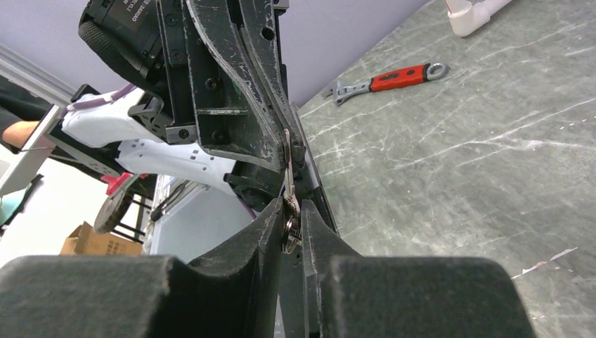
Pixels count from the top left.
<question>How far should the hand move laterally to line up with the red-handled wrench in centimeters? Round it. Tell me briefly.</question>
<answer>17cm right.</answer>
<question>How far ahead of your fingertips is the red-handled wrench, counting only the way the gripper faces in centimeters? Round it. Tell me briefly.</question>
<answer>About 37cm along the axis.</answer>
